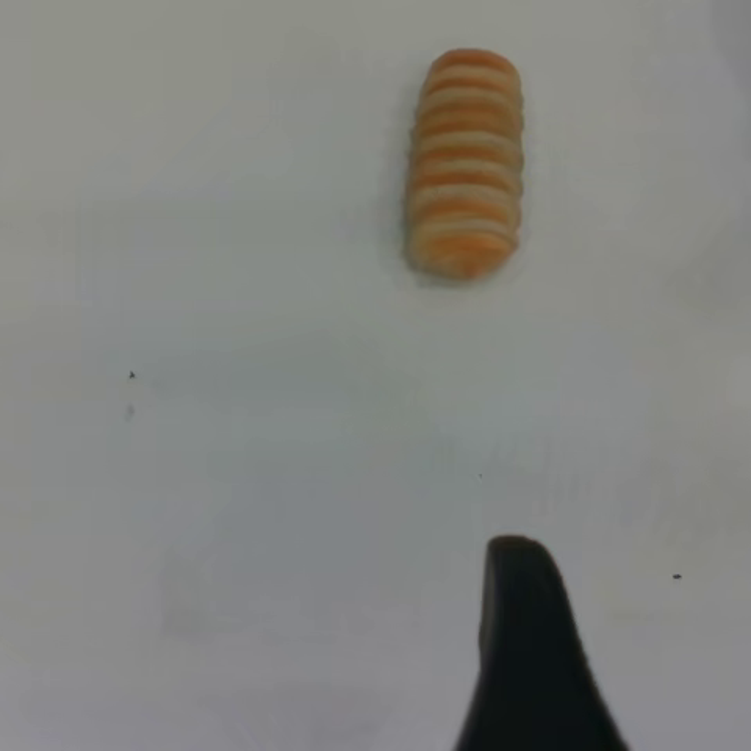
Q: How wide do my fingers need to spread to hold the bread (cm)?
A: About 6.5 cm.
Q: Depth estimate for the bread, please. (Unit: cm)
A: About 53.0 cm.
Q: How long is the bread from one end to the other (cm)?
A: About 13.9 cm.
